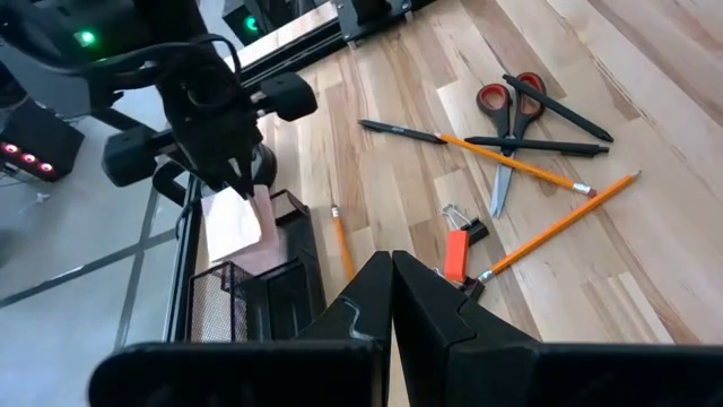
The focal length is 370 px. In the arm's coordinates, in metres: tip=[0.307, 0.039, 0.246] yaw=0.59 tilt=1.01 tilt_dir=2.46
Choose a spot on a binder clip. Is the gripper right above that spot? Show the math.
Binder clip: at (456, 215)
Where the gripper would land: (509, 387)
Error right in the image ≈ -0.018 m
Error up in the image ≈ 0.174 m
Image right, in the arm's axes = (cos(yaw), sin(yaw)) = (cos(0.59), sin(0.59)) = (0.831, 0.556)
Image up, in the arm's axes = (-sin(yaw), cos(yaw)) = (-0.556, 0.831)
Move = error right * image right + error up * image up = -0.018 * (0.831, 0.556) + 0.174 * (-0.556, 0.831) = (-0.112, 0.135) m
Target = tip + move = (0.307, 0.039) + (-0.112, 0.135) = (0.195, 0.174) m
Distance to move = sqrt((-0.112)^2 + 0.135^2) = 0.175 m
Lined up (within 0.02 m)? 0.175 >= 0.02, so no
